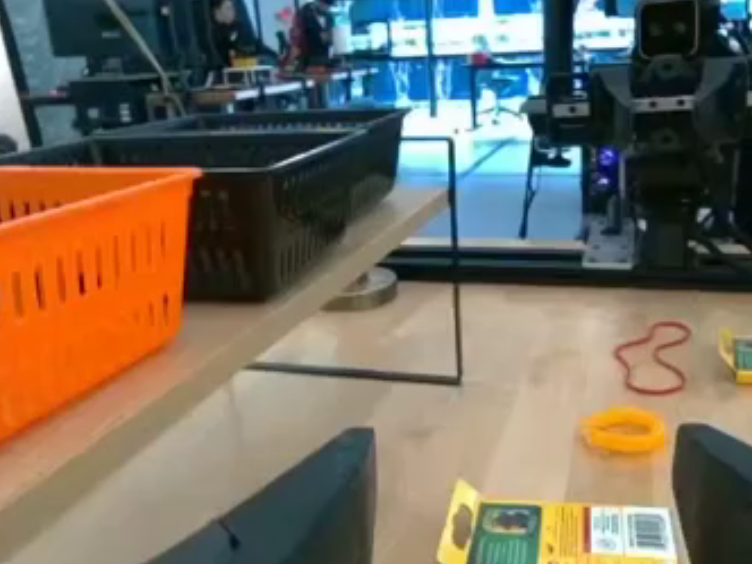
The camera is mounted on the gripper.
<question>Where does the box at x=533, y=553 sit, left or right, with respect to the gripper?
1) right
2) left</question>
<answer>1</answer>
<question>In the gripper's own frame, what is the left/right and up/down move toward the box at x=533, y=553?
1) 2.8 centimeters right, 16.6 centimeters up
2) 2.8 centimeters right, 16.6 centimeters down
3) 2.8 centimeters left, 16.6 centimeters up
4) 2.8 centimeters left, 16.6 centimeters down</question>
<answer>2</answer>
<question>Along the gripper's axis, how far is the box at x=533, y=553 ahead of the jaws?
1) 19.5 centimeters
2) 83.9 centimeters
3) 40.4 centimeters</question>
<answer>1</answer>
